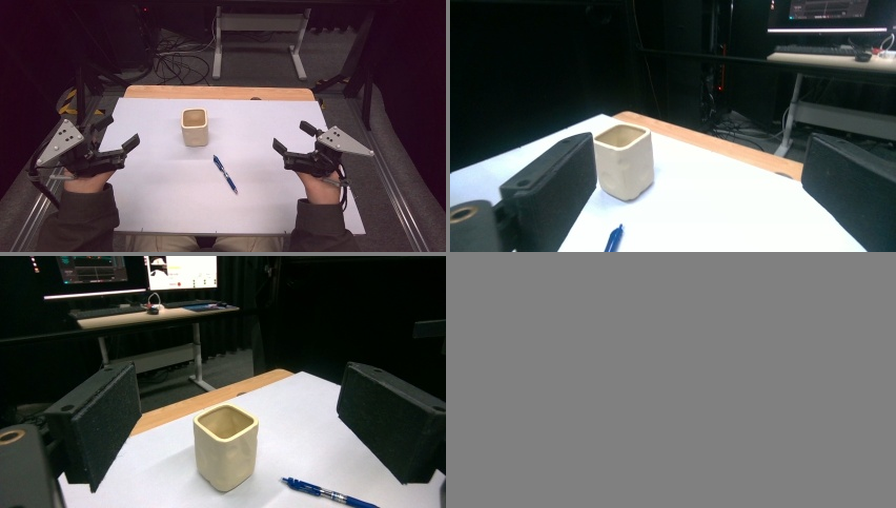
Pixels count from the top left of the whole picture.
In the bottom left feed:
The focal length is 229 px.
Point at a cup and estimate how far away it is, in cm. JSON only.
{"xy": [226, 446], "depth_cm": 30.8}
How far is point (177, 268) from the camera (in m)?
1.713
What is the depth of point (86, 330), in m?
1.026
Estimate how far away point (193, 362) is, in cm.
264.9
